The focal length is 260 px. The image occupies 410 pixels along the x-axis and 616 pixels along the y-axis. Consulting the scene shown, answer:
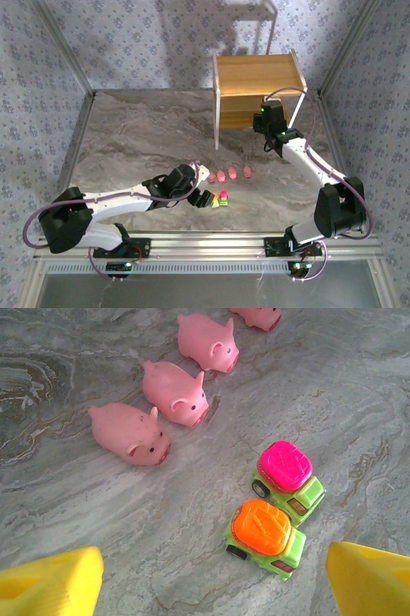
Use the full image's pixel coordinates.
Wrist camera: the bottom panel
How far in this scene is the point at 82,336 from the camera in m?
0.19

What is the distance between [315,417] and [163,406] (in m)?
0.12

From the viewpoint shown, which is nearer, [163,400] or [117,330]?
[163,400]

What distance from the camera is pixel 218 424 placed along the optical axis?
0.611 feet

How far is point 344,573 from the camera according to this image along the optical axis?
0.08m

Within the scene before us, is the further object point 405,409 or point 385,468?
point 405,409

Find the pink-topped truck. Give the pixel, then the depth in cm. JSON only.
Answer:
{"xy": [288, 475], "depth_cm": 14.8}

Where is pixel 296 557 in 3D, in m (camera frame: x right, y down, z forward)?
(0.049, 0.051, 0.138)

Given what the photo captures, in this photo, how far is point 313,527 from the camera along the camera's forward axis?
0.18 m

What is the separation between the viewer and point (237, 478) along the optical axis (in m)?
0.18

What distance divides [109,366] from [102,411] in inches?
2.08

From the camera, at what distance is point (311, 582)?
16.6 centimetres

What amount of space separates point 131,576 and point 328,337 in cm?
24.8

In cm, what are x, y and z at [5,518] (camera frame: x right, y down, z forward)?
(-11.3, 3.2, 14.6)

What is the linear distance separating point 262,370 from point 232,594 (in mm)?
165

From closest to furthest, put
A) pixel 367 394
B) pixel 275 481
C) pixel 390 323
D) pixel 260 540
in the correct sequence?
pixel 260 540 < pixel 275 481 < pixel 367 394 < pixel 390 323

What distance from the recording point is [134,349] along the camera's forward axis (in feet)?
0.63

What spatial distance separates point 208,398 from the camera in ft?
0.63
